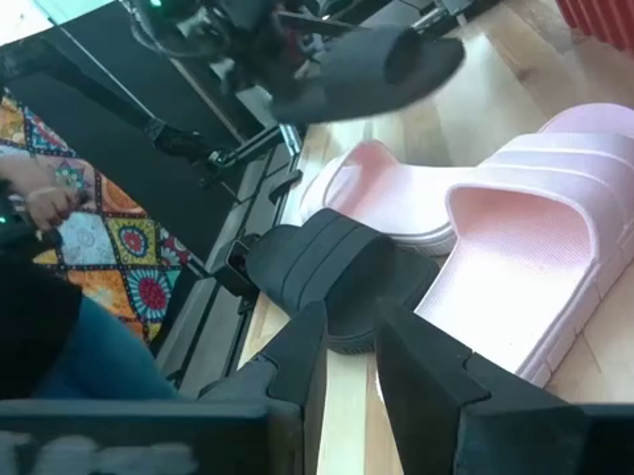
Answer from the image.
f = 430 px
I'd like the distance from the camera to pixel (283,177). Close to 69.9 cm.
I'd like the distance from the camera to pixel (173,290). Close to 283.3 cm.
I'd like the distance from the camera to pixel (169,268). Close to 287.4 cm.
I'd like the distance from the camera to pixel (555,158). Close to 25.1 cm.
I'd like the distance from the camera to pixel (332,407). Close to 29.5 cm.
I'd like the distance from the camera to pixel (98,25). Close to 289.6 cm.
